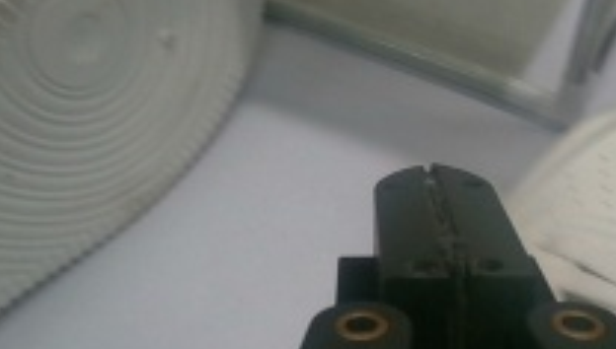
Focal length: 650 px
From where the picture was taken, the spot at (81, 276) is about 262 millimeters away.
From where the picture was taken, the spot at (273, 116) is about 292 millimeters away.
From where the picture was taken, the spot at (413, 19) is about 309 millimeters away.
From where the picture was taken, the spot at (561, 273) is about 151 millimeters away.
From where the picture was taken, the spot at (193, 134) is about 276 millimeters away.
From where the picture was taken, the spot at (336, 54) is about 307 millimeters away.
